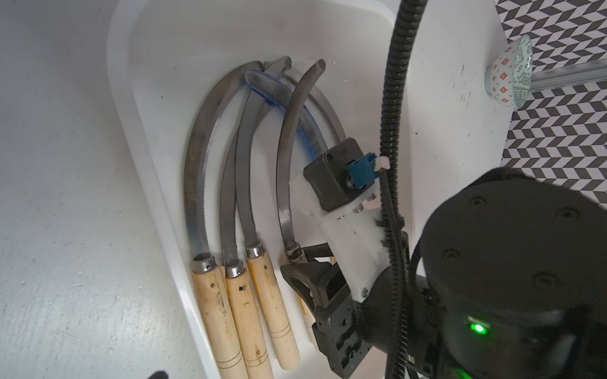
- Work out how far the spot at column 89, row 286 is from the spot at column 32, row 11. I need it in cm. Format: JSON
- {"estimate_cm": 15.6}
- What distance is the spot at column 358, row 305 from the camera at in cm? Format: JSON
- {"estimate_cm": 19.1}
- Give me the depth of the spot at column 89, row 286. I need it in cm. Format: JSON
- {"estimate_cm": 17.9}
- For this photo, is the spot at column 507, row 72 or the spot at column 32, row 11 closer to the camera? Format: JSON
- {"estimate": "spot at column 32, row 11"}
- Guess how far the spot at column 497, row 51 is from the lens. I need it in cm. Format: JSON
- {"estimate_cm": 62.7}
